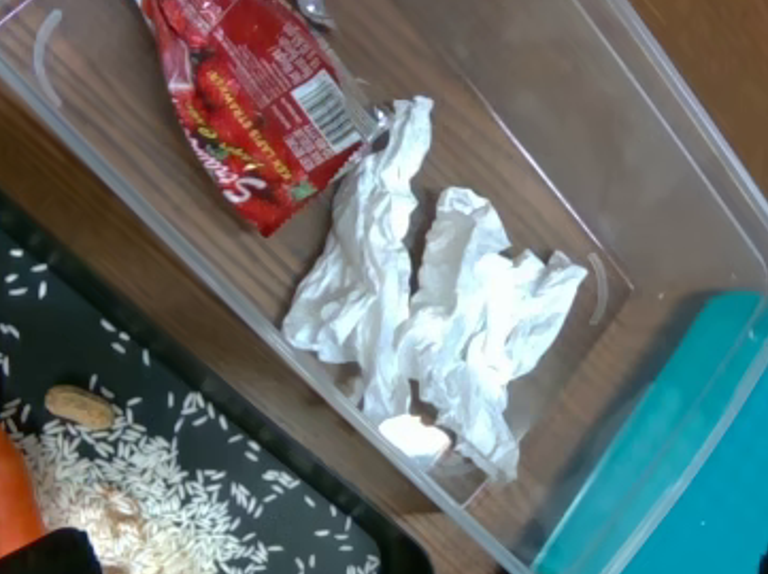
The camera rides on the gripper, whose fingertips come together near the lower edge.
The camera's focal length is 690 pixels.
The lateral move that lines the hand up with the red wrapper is 7.2 centimetres to the left.
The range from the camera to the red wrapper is 28.1 centimetres.
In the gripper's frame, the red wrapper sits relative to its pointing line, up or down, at 3.5 centimetres up.
